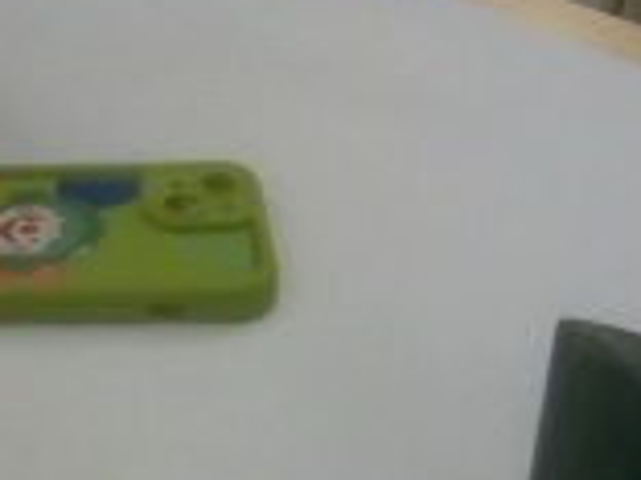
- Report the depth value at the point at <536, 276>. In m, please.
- 0.309 m
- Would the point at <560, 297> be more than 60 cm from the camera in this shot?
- no
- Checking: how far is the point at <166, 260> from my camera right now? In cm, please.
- 27.5 cm
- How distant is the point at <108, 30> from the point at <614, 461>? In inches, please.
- 15.5 in
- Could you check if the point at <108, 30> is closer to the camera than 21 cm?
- no
